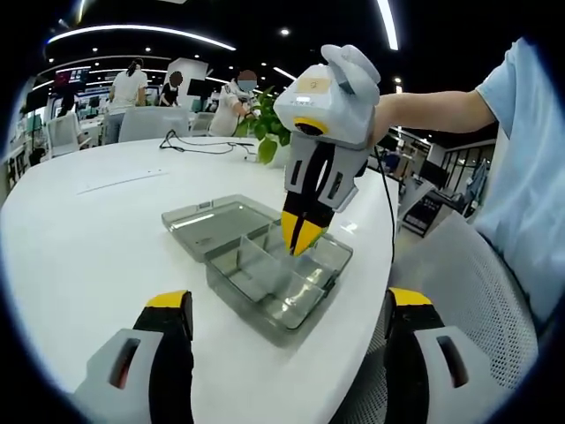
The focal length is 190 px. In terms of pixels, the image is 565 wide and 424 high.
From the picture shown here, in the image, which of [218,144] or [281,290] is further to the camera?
[218,144]

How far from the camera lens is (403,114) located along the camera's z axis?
7.08 inches

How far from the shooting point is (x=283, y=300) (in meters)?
0.199

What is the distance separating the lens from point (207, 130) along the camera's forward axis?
2742 mm

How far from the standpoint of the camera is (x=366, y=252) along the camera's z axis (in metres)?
0.340

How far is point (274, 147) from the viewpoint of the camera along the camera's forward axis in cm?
65.4

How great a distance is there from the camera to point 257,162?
73.2cm

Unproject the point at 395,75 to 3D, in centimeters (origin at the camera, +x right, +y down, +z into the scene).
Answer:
(238.0, -296.1, 275.0)

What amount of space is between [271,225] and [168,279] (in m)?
0.157

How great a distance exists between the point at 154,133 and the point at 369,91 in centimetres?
118.2

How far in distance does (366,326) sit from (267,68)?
5761 millimetres

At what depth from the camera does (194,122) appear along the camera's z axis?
245.2 cm

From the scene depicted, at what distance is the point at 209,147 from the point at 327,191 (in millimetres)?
830

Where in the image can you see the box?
[266, 322]

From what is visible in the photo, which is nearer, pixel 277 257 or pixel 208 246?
pixel 208 246

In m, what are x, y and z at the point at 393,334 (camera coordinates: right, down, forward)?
(0.052, 0.060, 0.065)

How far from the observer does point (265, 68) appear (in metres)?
4.123

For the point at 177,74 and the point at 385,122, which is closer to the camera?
the point at 385,122
